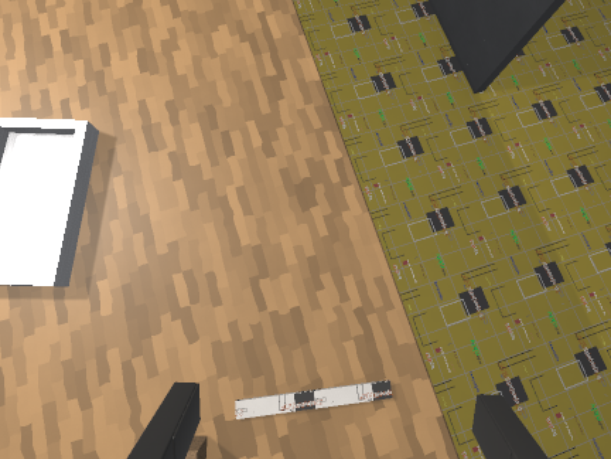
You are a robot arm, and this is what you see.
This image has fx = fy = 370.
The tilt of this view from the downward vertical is 12 degrees.
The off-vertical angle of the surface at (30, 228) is 90 degrees.
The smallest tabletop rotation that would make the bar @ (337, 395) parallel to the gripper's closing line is 8 degrees.
